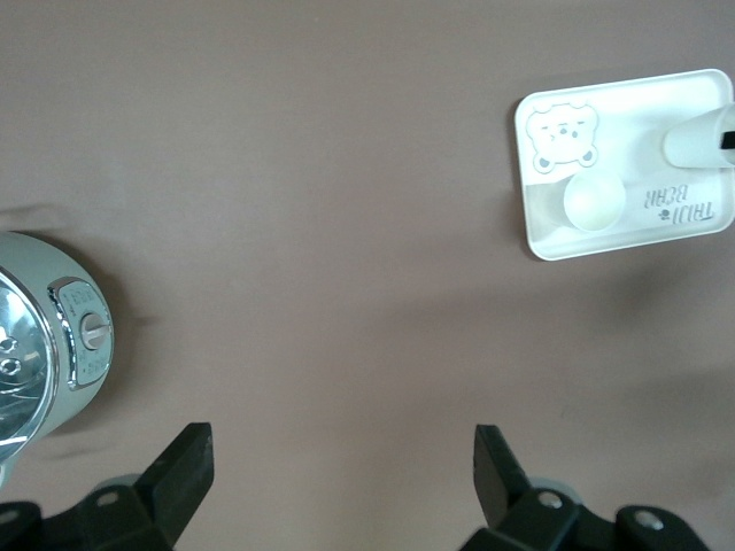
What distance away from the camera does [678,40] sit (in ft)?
1.952

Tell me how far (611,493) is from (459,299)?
39.0 cm

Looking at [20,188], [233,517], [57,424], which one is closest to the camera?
[57,424]

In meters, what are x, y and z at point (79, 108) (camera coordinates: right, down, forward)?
(-0.351, -0.207, 0.531)

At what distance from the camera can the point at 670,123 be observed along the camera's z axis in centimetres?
60.7

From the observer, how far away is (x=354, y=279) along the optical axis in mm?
590

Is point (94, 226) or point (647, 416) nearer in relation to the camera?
point (94, 226)

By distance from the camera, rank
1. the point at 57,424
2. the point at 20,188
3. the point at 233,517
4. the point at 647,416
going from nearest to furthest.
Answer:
1. the point at 57,424
2. the point at 20,188
3. the point at 233,517
4. the point at 647,416

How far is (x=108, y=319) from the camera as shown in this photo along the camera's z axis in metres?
0.514

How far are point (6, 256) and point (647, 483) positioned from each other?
0.885m

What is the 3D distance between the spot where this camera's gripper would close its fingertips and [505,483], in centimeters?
6.7

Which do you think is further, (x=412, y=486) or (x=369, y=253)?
(x=412, y=486)

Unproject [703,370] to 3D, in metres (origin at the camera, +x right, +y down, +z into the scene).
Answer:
(0.498, 0.134, 0.660)

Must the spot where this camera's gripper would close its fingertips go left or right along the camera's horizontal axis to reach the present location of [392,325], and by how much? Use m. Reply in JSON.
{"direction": "right", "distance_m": 0.039}

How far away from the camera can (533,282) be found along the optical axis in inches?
24.26

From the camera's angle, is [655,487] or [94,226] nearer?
[94,226]

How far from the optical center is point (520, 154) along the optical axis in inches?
23.12

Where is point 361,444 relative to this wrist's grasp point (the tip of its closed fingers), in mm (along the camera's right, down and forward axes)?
(-4, 167, 455)

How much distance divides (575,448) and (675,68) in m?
0.551

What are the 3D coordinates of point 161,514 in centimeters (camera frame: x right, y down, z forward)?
(-5.5, 6.1, 11.6)

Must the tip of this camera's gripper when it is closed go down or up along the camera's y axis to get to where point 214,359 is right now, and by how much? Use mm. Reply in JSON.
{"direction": "down", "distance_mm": 42}

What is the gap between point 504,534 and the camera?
8.8 cm

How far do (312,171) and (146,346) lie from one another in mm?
312

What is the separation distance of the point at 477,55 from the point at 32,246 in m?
0.577

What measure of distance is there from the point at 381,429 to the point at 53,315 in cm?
41.6

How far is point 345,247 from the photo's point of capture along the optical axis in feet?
1.915

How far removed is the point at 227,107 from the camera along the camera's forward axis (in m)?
0.548
